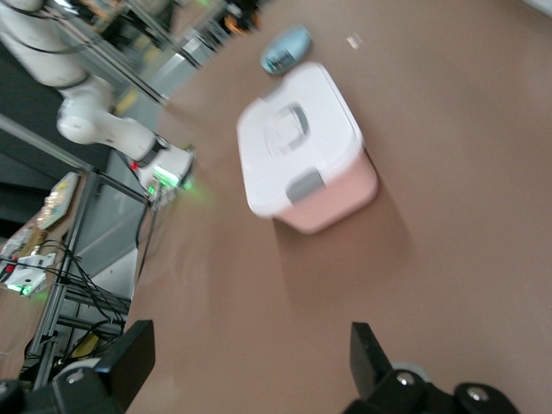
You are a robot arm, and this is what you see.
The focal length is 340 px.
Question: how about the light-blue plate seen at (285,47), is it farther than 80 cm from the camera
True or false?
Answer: True.

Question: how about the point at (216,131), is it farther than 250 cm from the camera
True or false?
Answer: False.

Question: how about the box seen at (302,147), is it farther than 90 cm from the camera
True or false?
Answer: False.

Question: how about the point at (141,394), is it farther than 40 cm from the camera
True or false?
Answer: True.

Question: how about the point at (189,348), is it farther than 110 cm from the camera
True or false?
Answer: False.

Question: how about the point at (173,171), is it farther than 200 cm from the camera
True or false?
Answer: False.

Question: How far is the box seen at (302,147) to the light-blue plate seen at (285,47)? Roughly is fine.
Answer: 66 cm.

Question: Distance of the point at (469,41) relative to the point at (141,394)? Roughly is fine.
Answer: 106 cm.

